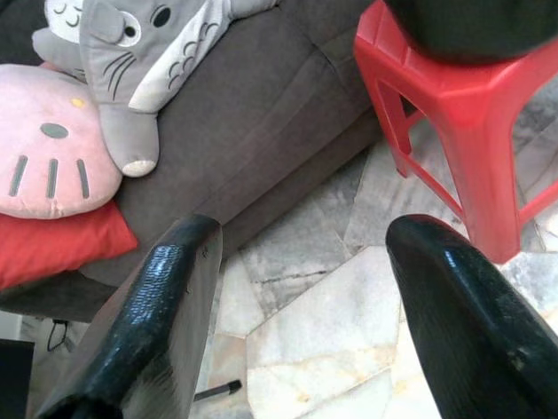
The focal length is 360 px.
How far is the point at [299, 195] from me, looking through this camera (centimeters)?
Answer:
86.0
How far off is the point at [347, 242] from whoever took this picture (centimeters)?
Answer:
86.1
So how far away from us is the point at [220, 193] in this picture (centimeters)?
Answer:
72.4
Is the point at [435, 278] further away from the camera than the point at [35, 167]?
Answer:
no
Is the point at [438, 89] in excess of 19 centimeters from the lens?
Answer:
yes
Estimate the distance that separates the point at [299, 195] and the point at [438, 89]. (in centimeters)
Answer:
48.0
